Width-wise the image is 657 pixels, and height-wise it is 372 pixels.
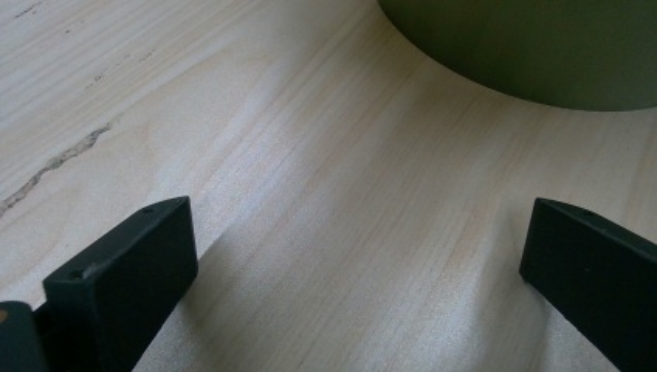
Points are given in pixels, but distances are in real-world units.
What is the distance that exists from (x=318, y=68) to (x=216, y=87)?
40 millimetres

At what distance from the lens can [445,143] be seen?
0.387 ft

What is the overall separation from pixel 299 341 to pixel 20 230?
92 millimetres

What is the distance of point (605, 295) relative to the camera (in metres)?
0.066

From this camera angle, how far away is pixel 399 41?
0.460ft

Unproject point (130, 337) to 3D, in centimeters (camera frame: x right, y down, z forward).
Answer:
(-3.6, 2.7, 6.1)

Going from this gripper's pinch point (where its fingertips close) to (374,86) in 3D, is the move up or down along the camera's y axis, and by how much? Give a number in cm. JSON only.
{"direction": "up", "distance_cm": 4.6}

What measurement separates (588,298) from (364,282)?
0.169 feet

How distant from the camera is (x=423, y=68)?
133 mm

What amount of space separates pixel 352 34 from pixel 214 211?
9.2 cm

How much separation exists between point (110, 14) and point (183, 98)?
6.3 cm

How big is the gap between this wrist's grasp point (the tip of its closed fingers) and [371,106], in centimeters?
3.9

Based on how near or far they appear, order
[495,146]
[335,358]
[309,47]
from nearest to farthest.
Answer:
1. [335,358]
2. [495,146]
3. [309,47]

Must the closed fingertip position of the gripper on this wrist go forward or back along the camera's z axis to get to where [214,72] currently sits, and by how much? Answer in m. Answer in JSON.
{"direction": "forward", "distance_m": 0.018}

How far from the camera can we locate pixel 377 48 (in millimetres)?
138

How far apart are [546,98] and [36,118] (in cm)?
18.6

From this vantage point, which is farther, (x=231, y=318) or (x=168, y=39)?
(x=168, y=39)

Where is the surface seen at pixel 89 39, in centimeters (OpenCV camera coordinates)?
(-10.0, -6.1, 14.0)

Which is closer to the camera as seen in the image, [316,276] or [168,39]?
[316,276]

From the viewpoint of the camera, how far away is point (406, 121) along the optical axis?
122mm

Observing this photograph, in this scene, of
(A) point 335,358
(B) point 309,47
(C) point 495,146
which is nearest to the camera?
(A) point 335,358

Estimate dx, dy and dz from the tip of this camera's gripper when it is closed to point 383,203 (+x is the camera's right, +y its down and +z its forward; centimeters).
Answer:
(0.8, -0.2, -0.6)

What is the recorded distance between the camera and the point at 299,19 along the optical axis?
5.74 inches

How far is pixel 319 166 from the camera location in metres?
0.113

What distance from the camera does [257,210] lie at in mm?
106

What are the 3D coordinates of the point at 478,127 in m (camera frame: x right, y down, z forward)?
(0.054, -0.021, 0.121)
